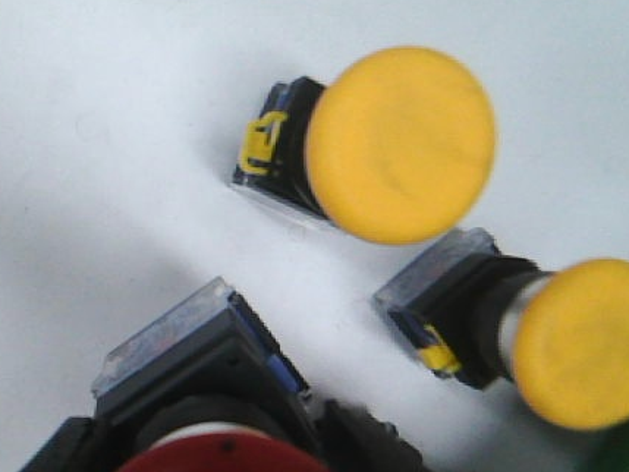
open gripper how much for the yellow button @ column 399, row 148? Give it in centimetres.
3.7
